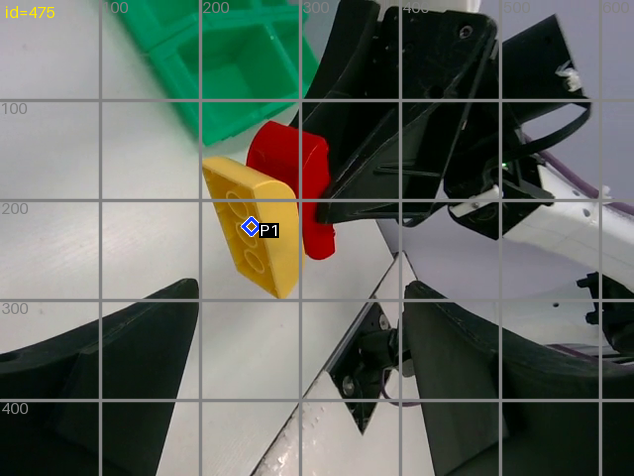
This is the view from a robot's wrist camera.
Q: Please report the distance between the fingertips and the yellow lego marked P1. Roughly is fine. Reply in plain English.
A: Distance from the fingertips to the yellow lego marked P1: 3cm.
